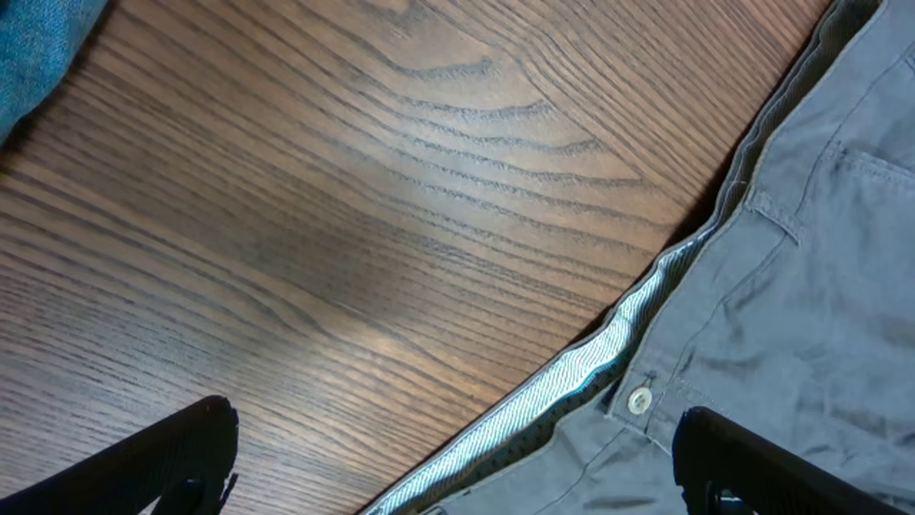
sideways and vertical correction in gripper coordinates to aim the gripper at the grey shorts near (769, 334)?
right: 18.6 centimetres and down: 8.9 centimetres

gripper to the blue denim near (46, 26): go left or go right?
left

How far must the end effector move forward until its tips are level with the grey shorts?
15.7 centimetres

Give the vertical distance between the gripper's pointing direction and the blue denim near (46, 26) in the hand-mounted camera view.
up: 7.4 centimetres

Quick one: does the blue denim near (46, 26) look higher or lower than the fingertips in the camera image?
higher

